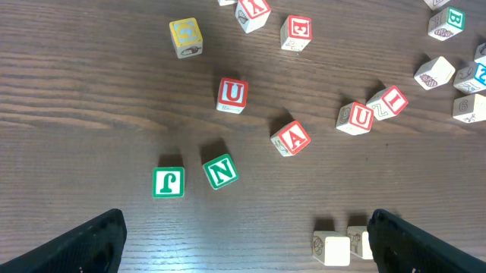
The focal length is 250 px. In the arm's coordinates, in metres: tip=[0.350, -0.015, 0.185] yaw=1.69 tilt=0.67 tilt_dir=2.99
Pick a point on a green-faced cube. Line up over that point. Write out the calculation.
Green-faced cube: at (168, 175)
Going straight down, the gripper lands at: (207, 195)
Gap right in the image: about -0.043 m
Gap up in the image: about 0.021 m
Image right, in the arm's axes = (cos(yaw), sin(yaw)) = (cos(1.69), sin(1.69)) = (-0.119, 0.993)
Image up, in the arm's axes = (-sin(yaw), cos(yaw)) = (-0.993, -0.119)
Move = gap right * image right + gap up * image up = -0.043 * (-0.119, 0.993) + 0.021 * (-0.993, -0.119) = (-0.016, -0.045) m
Goal = tip + move = (0.350, -0.015) + (-0.016, -0.045) = (0.334, -0.060) m
Length of the move = sqrt((-0.016)^2 + (-0.045)^2) = 0.048 m
Lined up already (within 0.02 m)? 0.048 >= 0.02, so no
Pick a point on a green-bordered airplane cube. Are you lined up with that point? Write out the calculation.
Green-bordered airplane cube: at (448, 22)
Going straight down, the gripper lands at: (207, 195)
Gap right in the image: about 0.329 m
Gap up in the image: about 0.245 m
Image right, in the arm's axes = (cos(yaw), sin(yaw)) = (cos(1.69), sin(1.69)) = (-0.119, 0.993)
Image up, in the arm's axes = (-sin(yaw), cos(yaw)) = (-0.993, -0.119)
Move = gap right * image right + gap up * image up = 0.329 * (-0.119, 0.993) + 0.245 * (-0.993, -0.119) = (-0.282, 0.298) m
Goal = tip + move = (0.350, -0.015) + (-0.282, 0.298) = (0.068, 0.283) m
Length of the move = sqrt((-0.282)^2 + 0.298^2) = 0.410 m
Lined up (within 0.02 m)? 0.410 >= 0.02, so no
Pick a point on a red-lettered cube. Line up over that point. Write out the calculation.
Red-lettered cube: at (291, 139)
Going straight down, the gripper lands at: (207, 195)
Gap right in the image: about 0.088 m
Gap up in the image: about 0.064 m
Image right, in the arm's axes = (cos(yaw), sin(yaw)) = (cos(1.69), sin(1.69)) = (-0.119, 0.993)
Image up, in the arm's axes = (-sin(yaw), cos(yaw)) = (-0.993, -0.119)
Move = gap right * image right + gap up * image up = 0.088 * (-0.119, 0.993) + 0.064 * (-0.993, -0.119) = (-0.074, 0.080) m
Goal = tip + move = (0.350, -0.015) + (-0.074, 0.080) = (0.276, 0.065) m
Length of the move = sqrt((-0.074)^2 + 0.080^2) = 0.109 m
Lined up already (within 0.02 m)? 0.109 >= 0.02, so no
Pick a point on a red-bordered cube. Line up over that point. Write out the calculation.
Red-bordered cube: at (233, 87)
Going straight down, the gripper lands at: (207, 195)
Gap right in the image: about 0.021 m
Gap up in the image: about 0.119 m
Image right, in the arm's axes = (cos(yaw), sin(yaw)) = (cos(1.69), sin(1.69)) = (-0.119, 0.993)
Image up, in the arm's axes = (-sin(yaw), cos(yaw)) = (-0.993, -0.119)
Move = gap right * image right + gap up * image up = 0.021 * (-0.119, 0.993) + 0.119 * (-0.993, -0.119) = (-0.121, 0.007) m
Goal = tip + move = (0.350, -0.015) + (-0.121, 0.007) = (0.229, -0.008) m
Length of the move = sqrt((-0.121)^2 + 0.007^2) = 0.121 m
Lined up already (within 0.02 m)? 0.121 >= 0.02, so no
